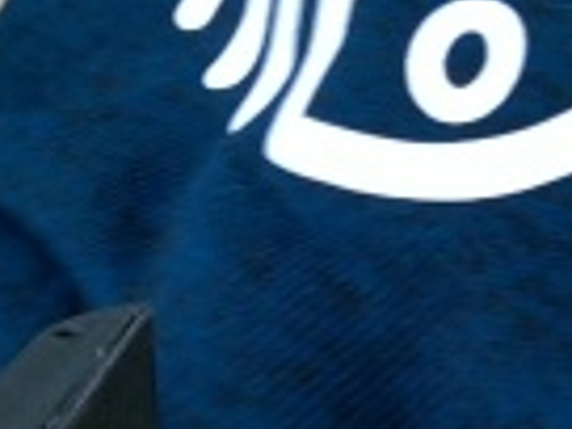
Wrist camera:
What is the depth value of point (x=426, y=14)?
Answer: around 15.3 cm
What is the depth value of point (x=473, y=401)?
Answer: around 12.8 cm
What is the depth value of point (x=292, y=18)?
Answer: around 17.9 cm
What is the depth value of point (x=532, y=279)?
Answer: around 13.1 cm
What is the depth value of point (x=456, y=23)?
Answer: around 15.0 cm
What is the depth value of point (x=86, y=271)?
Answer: around 16.8 cm
